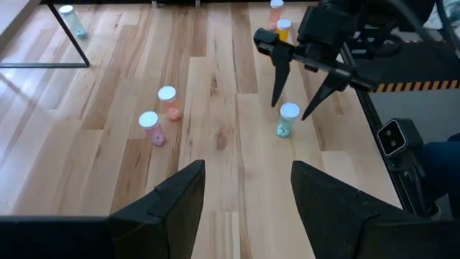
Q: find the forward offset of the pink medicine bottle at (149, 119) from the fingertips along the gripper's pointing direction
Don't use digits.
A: Twenty-one centimetres.
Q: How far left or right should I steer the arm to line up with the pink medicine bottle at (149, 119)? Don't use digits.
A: Thirteen centimetres to the left.
